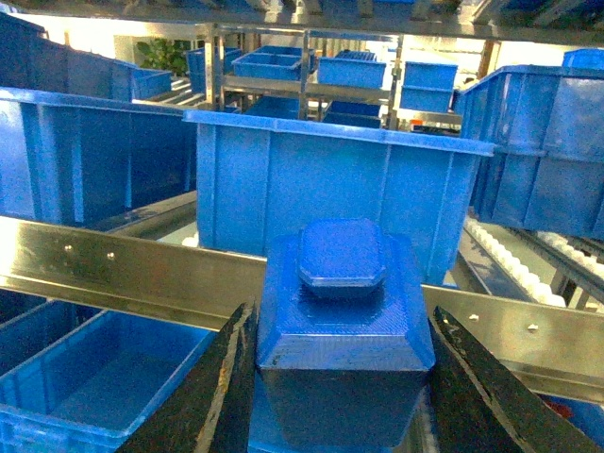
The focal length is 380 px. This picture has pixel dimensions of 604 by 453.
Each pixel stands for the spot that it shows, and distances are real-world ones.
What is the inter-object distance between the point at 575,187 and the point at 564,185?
0.020 meters

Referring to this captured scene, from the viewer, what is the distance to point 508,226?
32.43 inches

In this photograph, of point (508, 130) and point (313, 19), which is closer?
point (508, 130)

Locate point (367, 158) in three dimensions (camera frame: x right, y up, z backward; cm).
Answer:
(6.0, 8.2, -40.8)

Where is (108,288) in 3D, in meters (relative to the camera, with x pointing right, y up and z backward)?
(-0.242, -0.064, -0.454)

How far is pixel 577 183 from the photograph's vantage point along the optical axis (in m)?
0.768

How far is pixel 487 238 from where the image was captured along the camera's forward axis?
693 millimetres

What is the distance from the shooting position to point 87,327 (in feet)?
3.153

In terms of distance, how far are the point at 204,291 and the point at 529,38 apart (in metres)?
1.084

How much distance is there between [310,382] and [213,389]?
0.86 inches

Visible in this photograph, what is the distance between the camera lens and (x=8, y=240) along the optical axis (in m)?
0.451

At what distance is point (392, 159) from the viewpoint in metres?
0.404

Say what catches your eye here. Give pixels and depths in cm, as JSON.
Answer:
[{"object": "steel rail", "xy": [114, 269], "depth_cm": 44.4}]

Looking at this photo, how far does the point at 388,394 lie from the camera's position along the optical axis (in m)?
0.085

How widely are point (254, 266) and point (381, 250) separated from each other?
337 mm

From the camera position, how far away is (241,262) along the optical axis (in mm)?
410

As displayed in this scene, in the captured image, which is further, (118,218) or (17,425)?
(17,425)

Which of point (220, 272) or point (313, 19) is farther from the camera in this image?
point (313, 19)
